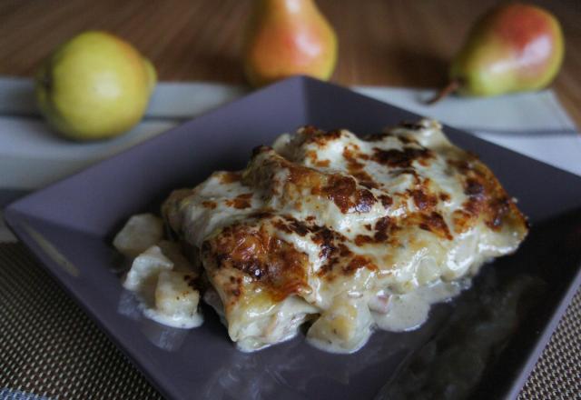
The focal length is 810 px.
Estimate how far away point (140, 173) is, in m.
0.39
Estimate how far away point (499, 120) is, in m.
0.49
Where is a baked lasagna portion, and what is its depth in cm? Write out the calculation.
Position in the image: (342, 234)
Endpoints: (201, 258), (514, 204)
Span in the image = sqrt((514 - 201)^2 + (258 - 204)^2) = 318 px
Real span ≈ 13.5 cm
Depth = focal length * real span / span in the image = 810 * 13.5 / 318 = 34.4 cm
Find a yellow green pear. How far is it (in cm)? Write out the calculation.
Position in the image: (94, 86)
Endpoints: (37, 102), (154, 69)
Span in the image = sqrt((154 - 37)^2 + (102 - 69)^2) = 122 px
Real span ≈ 6.6 cm
Depth = focal length * real span / span in the image = 810 * 6.6 / 122 = 43.8 cm
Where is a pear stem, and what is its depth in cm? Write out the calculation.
Position in the image: (445, 92)
Endpoints: (428, 105), (459, 82)
Span in the image = sqrt((459 - 428)^2 + (105 - 82)^2) = 39 px
Real span ≈ 2.5 cm
Depth = focal length * real span / span in the image = 810 * 2.5 / 39 = 51.9 cm
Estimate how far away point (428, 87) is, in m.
0.53
